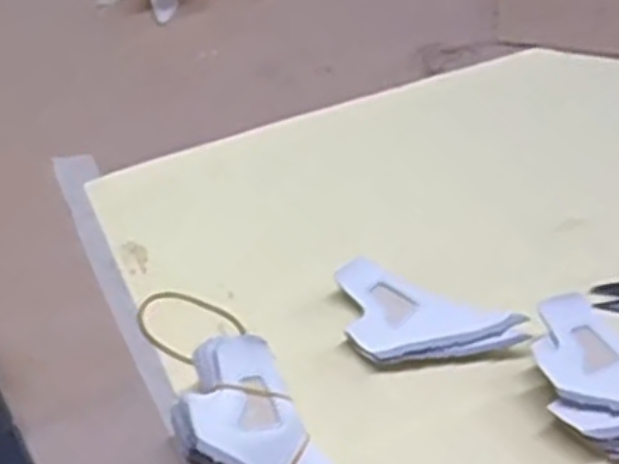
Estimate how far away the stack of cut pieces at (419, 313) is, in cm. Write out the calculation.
Opposite edges: (335, 275), (520, 340)
Actual size ≈ 9.7 cm
Size in the image = √((520 - 335)² + (340 - 275)²) = 196 px
Focal length ≈ 920 px
Depth = focal length × actual size / size in the image = 920 × 9.7 / 196 = 45.5 cm
